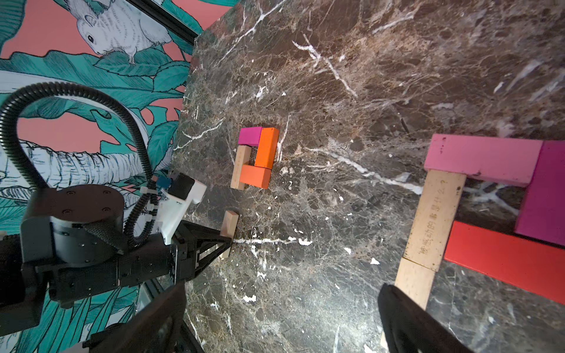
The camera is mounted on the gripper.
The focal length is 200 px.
(1) How long is the plain tan wooden plank at (438, 204)? [centimeters] Just the number.
Solution: 7.4
(2) Which is at a greater distance from the camera, the magenta block at (250, 134) or the plain tan wooden plank at (438, 204)?
Solution: magenta block
(3) I want to know how far the orange block at (269, 133) is from the camera. [centimeters] Just the number.
Solution: 31.5
(4) Please give distance of the magenta block at (250, 134) from the plain tan wooden plank at (438, 204). [centimeters] Just the number.
Solution: 27.7
